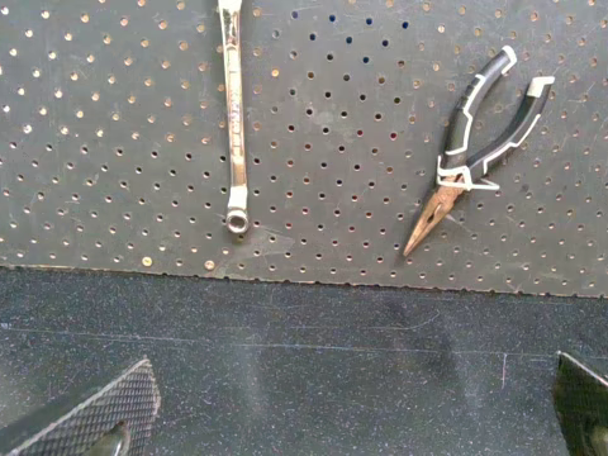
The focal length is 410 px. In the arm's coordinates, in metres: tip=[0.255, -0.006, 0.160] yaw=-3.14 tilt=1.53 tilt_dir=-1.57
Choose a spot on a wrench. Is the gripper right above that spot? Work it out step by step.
Wrench: at (238, 114)
Spot straight below the gripper: below the image
Error right in the image ≈ -0.094 m
Error up in the image ≈ 0.229 m
Image right, in the arm's axes = (cos(yaw), sin(yaw)) = (cos(-3.14), sin(-3.14)) = (-1.000, -0.002)
Image up, in the arm's axes = (-sin(yaw), cos(yaw)) = (0.002, -1.000)
Move = error right × image right + error up × image up = -0.094 × (-1.000, -0.002) + 0.229 × (0.002, -1.000) = (0.094, -0.229) m
Goal = tip + move = (0.255, -0.006) + (0.094, -0.229) = (0.349, -0.235) m
Length of the move = √(0.094² + (-0.229)²) = 0.248 m
Lined up (within 0.02 m)? 0.248 ≥ 0.02, so no
